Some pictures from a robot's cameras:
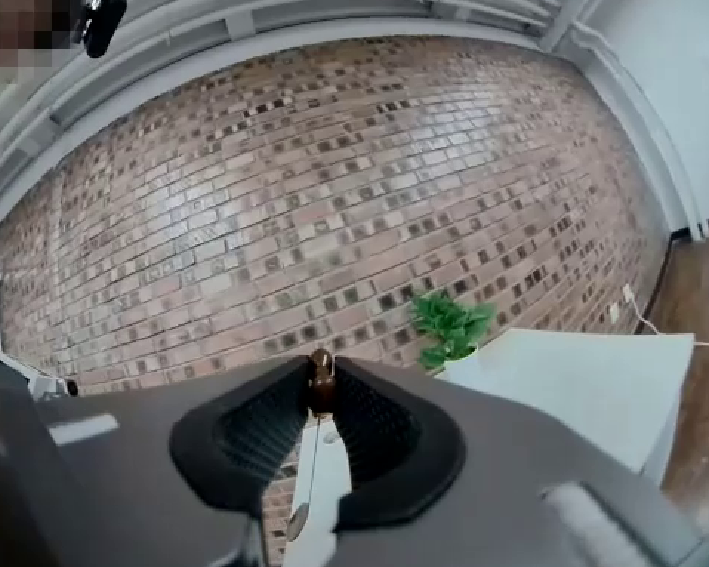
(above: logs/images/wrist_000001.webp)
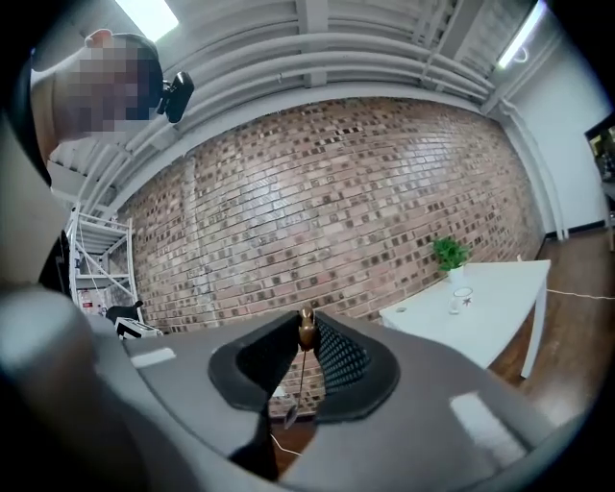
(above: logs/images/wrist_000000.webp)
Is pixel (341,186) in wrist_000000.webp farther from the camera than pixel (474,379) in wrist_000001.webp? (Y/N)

Y

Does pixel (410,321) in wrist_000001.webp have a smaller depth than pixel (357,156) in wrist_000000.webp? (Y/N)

Y

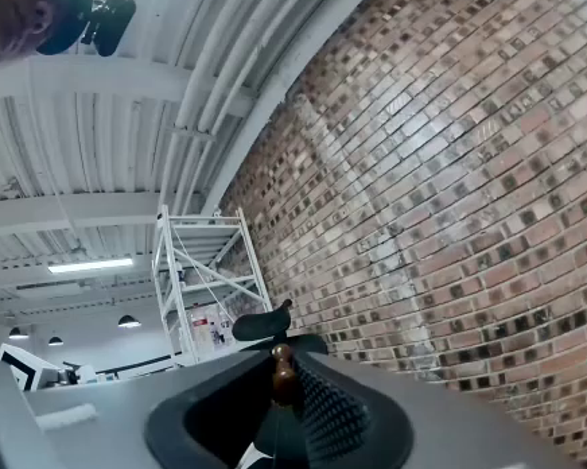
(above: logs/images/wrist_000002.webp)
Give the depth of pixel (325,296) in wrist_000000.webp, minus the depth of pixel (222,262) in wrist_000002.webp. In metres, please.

-1.249 m

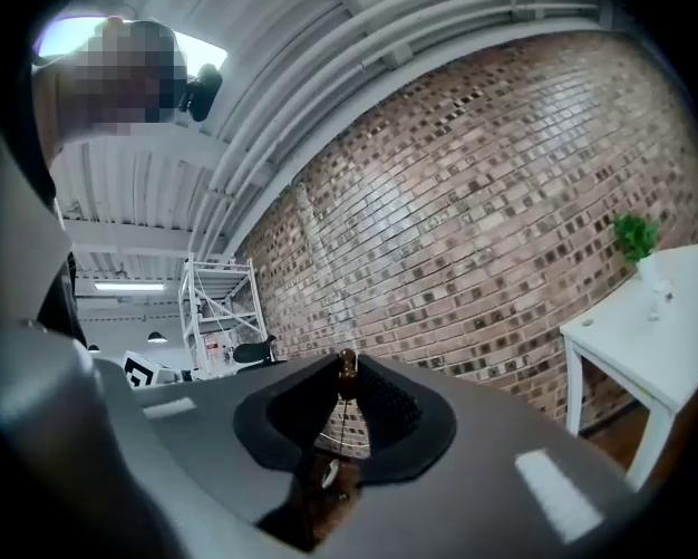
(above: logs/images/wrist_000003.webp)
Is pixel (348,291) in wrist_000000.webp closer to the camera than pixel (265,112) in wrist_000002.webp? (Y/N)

Y

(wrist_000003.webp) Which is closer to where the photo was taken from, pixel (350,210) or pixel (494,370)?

pixel (494,370)

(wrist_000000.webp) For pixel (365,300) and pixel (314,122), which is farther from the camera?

pixel (314,122)

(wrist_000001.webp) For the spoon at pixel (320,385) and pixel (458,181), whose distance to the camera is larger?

pixel (458,181)

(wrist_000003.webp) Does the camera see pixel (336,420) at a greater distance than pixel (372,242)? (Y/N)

Y

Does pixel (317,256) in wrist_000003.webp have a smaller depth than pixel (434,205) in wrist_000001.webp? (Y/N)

N

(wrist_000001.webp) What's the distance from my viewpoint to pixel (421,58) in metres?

0.856 m

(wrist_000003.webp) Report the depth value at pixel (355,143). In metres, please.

0.926 m

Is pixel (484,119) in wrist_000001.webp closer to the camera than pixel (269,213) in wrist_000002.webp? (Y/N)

Y

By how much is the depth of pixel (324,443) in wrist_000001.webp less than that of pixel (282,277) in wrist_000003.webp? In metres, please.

0.770 m

